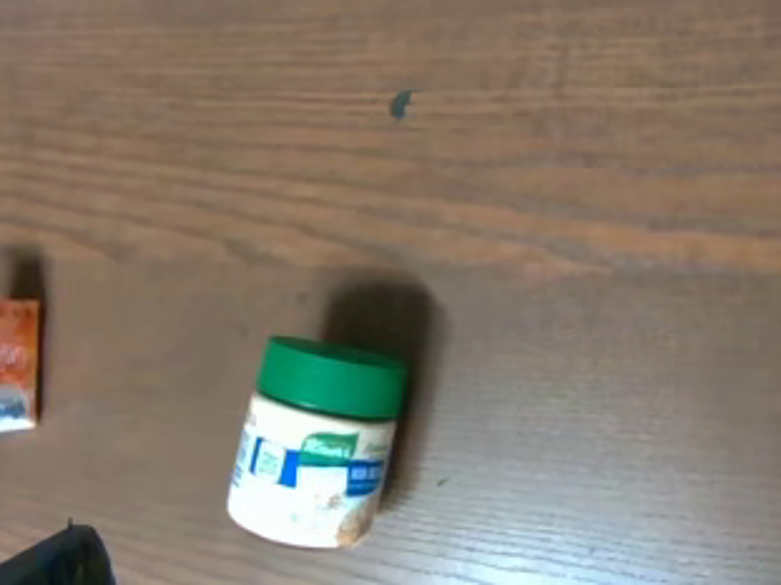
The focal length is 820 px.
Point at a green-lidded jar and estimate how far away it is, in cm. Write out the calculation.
Position in the image: (330, 387)
Opposite edges: (291, 542), (340, 347)
Apparent size = sqrt((340 - 291)^2 + (542 - 347)^2) = 201 px
True size: about 8.7 cm
Distance = focal length * true size / apparent size = 820 * 8.7 / 201 = 35.5 cm
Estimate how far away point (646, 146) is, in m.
0.382
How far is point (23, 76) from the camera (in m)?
0.489
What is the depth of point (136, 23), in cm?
46.8
